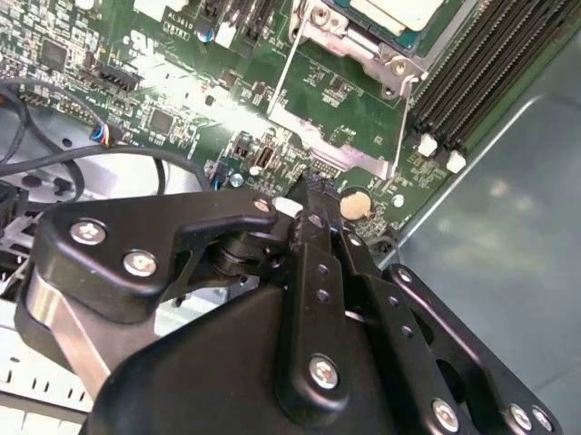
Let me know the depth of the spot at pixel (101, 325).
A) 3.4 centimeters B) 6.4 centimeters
B
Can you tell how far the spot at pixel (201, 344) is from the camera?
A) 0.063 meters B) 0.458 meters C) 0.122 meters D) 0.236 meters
A
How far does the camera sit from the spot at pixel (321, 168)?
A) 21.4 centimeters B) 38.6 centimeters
A
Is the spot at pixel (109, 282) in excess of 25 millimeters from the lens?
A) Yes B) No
A
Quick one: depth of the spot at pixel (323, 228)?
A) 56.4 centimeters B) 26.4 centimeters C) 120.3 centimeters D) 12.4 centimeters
D
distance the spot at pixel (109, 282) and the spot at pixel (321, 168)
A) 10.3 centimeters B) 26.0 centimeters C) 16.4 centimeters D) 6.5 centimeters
C
